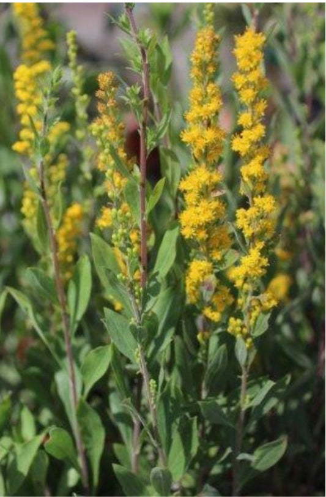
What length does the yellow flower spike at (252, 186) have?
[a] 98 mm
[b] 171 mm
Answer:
b
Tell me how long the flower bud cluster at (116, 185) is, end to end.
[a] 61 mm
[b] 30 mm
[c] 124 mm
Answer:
c
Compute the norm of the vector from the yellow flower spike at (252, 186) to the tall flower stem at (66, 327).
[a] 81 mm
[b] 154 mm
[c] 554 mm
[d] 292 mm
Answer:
b
